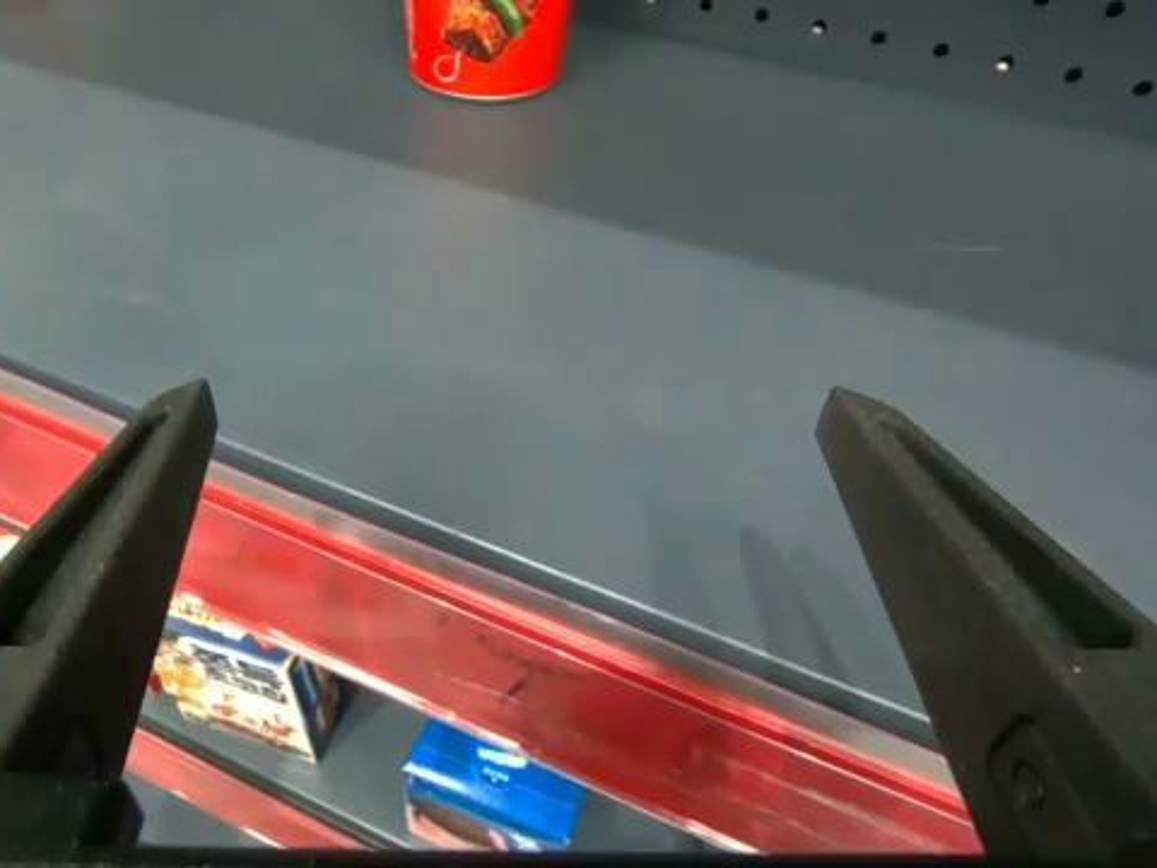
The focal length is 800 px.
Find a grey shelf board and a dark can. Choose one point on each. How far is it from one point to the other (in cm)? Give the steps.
Grey shelf board: pixel (526, 309), depth ≈ 23.5 cm
Dark can: pixel (483, 44), depth ≈ 30.4 cm
Gap in the image plane ≈ 11.2 cm
Depth gap = 30.4 - 23.5 = 6.9 cm
Straight-line distance = sqrt(gap in the image plane^2 + depth gap^2) = sqrt(11.2^2 + 6.9^2) = 13.2 cm
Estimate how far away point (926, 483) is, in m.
0.099
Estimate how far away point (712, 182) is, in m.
0.279
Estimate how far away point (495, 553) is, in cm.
18.4
